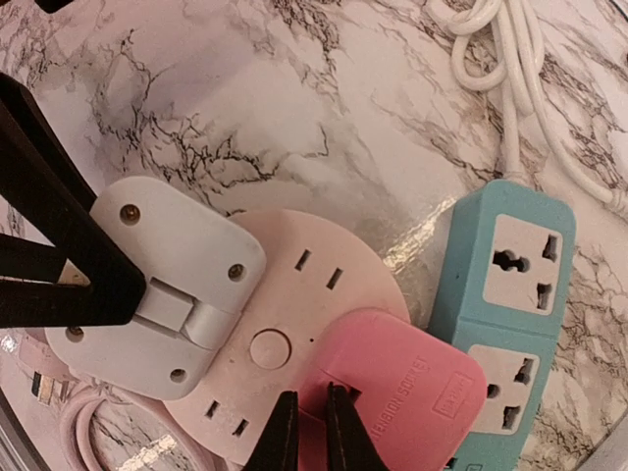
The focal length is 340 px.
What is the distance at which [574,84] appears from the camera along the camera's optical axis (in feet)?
0.495

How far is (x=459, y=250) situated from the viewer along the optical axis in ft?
0.412

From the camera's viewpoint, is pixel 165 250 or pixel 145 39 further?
pixel 145 39

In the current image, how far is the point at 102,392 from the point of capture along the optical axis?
0.132m

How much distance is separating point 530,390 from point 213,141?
0.179 meters

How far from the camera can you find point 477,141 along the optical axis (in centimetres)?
14.9

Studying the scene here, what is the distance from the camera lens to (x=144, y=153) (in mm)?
160

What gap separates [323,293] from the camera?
0.115m

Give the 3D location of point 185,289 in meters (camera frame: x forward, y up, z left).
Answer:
(0.094, -0.017, 0.035)

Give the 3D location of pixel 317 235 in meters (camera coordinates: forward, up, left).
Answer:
(0.118, -0.001, -0.004)

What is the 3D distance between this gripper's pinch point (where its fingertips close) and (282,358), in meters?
0.022

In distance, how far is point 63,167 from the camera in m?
0.090

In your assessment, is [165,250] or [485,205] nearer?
[165,250]

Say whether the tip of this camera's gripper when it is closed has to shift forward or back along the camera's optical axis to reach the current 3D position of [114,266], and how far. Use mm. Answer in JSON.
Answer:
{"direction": "back", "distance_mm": 19}

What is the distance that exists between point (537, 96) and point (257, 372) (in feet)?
0.577

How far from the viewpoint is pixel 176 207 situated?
0.088 m

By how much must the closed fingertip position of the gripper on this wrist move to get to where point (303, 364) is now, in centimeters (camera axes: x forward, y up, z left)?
(1.7, 0.7, 0.2)

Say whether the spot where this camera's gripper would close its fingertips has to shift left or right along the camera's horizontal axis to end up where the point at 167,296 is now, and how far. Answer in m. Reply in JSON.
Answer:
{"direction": "left", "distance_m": 0.041}

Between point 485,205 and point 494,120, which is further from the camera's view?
point 494,120

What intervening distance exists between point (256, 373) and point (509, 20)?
0.660 ft

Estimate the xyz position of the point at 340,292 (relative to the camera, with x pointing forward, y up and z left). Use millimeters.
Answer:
(114, -20, -12)

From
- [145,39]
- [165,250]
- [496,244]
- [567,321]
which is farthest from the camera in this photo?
[145,39]

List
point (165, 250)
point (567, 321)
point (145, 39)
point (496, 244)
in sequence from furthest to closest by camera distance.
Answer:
1. point (145, 39)
2. point (567, 321)
3. point (496, 244)
4. point (165, 250)

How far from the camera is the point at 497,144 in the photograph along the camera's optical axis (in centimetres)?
14.8

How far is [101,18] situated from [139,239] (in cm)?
21.1

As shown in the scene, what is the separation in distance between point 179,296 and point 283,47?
139 millimetres

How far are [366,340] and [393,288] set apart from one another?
26mm
